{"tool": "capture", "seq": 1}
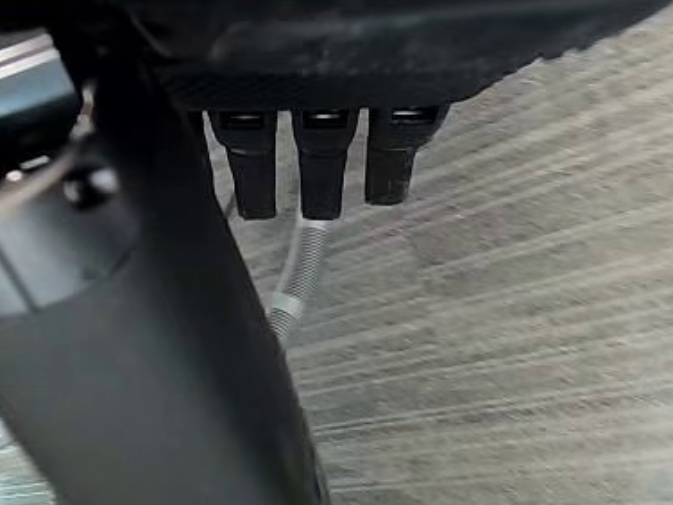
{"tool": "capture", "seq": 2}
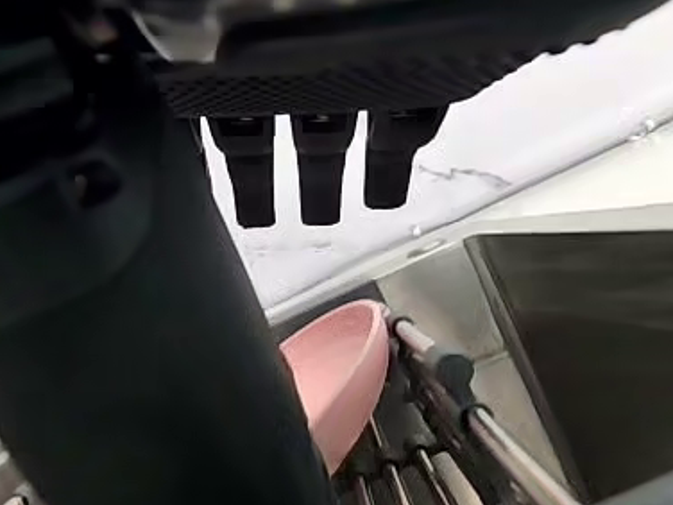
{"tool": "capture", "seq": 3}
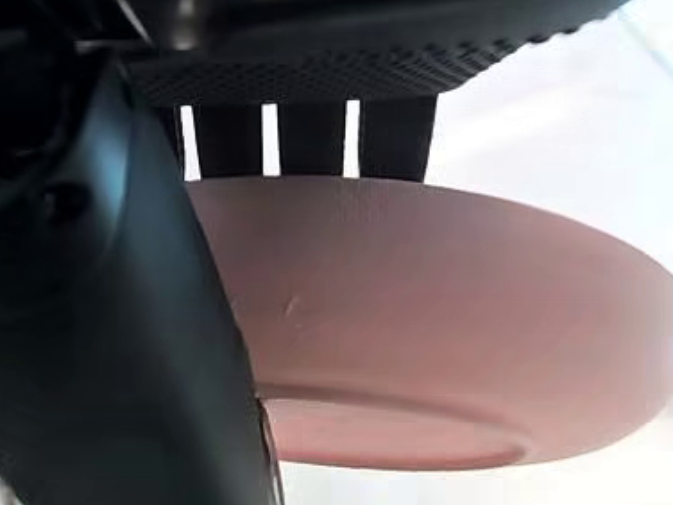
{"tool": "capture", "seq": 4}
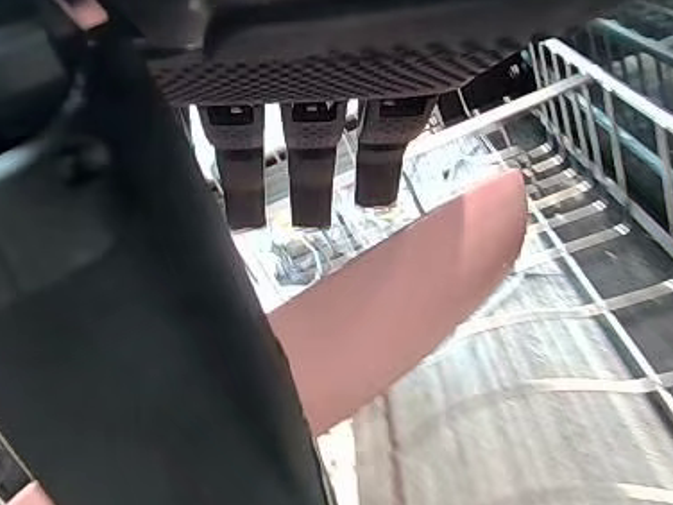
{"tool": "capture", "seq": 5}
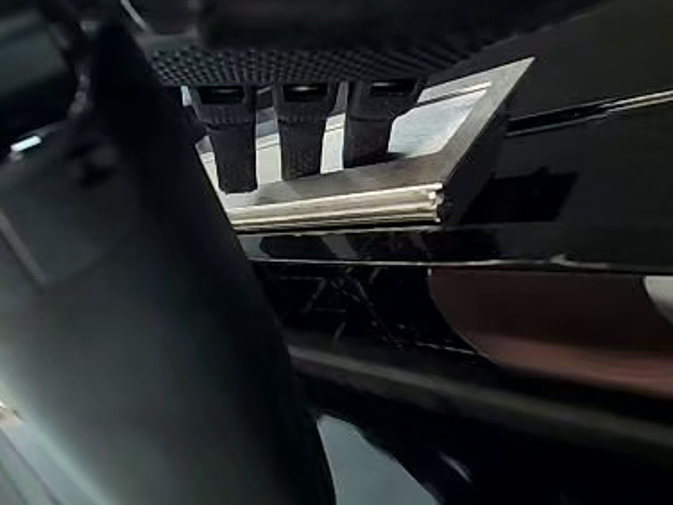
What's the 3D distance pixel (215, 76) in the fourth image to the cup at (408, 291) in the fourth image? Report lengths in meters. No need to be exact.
Just about 0.09 m.

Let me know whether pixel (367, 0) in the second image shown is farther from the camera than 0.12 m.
Nope

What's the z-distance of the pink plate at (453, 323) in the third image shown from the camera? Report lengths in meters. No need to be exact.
Close to 0.10 m.

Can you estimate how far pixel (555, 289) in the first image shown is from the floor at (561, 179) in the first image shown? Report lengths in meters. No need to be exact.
0.12 m or so.

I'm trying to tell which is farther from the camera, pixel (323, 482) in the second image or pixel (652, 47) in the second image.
Pixel (652, 47) in the second image is the more distant one.

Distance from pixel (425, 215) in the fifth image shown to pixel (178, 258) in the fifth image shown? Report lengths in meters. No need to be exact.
I get 0.07 m.

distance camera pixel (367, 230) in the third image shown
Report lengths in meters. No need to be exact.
Close to 0.09 m.

